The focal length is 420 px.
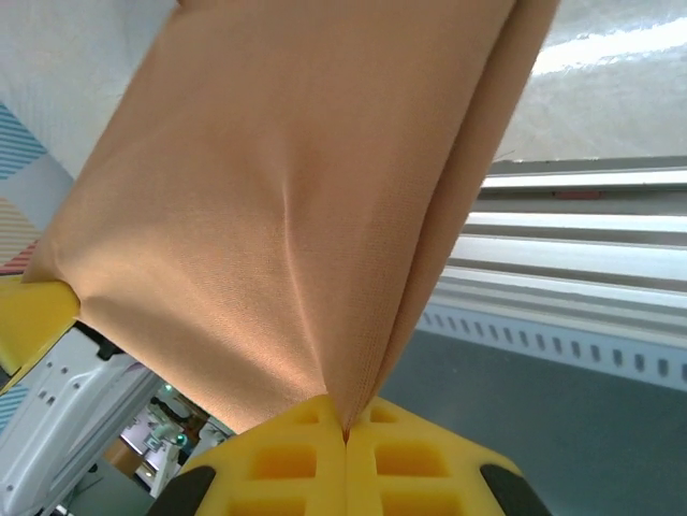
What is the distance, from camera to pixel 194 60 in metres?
0.189

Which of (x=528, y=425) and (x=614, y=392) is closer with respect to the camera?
(x=614, y=392)

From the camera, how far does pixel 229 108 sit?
0.160 metres

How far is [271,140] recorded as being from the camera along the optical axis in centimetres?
13.9

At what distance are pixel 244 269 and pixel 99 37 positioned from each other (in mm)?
284

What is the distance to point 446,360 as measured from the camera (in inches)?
14.82

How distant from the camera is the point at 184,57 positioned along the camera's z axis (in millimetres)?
194

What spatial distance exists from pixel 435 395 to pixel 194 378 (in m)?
0.318

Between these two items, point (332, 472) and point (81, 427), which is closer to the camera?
point (332, 472)

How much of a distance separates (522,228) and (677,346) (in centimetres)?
10.3

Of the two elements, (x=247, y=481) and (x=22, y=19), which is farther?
(x=22, y=19)

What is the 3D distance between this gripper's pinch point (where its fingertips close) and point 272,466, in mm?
25

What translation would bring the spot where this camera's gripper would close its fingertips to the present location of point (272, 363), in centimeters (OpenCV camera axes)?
(-2.1, -0.4, 3.1)

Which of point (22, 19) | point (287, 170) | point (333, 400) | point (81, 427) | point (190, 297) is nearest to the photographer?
point (333, 400)

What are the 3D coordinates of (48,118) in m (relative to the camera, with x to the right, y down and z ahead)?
(-0.338, -0.163, 0.486)

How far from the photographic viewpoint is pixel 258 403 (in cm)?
12.6

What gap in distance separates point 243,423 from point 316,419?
5.9cm

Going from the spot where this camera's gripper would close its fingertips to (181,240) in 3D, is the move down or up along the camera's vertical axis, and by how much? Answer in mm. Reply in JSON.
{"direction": "up", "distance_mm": 42}

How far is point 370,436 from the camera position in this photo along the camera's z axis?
0.233 ft

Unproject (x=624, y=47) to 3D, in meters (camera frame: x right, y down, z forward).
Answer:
(0.098, -0.073, 0.144)

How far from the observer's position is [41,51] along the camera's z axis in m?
0.375

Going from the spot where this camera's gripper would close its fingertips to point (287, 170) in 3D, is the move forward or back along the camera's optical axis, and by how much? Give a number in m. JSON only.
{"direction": "forward", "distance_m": 0.037}

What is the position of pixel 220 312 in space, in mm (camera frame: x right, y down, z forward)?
(-40, 18, 142)

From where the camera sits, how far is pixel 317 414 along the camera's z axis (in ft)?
0.265

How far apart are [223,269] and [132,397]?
574 millimetres

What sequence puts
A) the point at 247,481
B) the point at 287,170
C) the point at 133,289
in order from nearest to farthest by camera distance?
1. the point at 247,481
2. the point at 287,170
3. the point at 133,289

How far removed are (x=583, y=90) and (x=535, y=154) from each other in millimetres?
34
